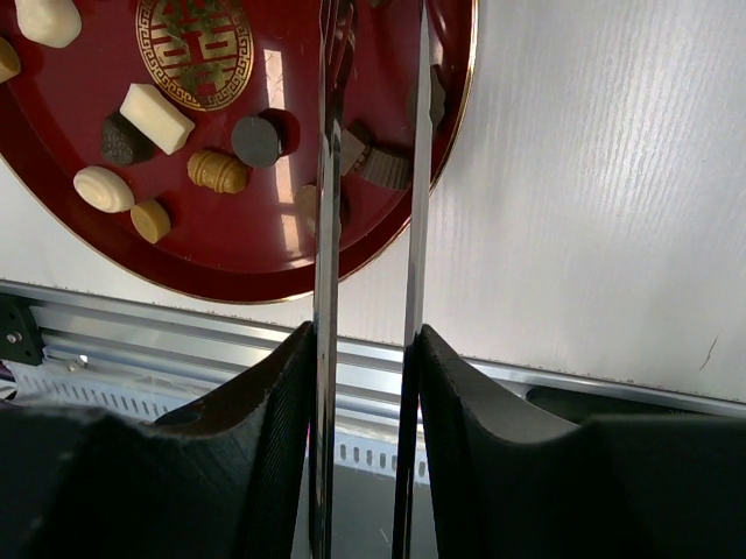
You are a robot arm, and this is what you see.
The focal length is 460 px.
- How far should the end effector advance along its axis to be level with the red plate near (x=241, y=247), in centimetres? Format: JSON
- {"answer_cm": 12.6}
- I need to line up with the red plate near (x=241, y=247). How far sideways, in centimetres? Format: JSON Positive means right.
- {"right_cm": -8.5}
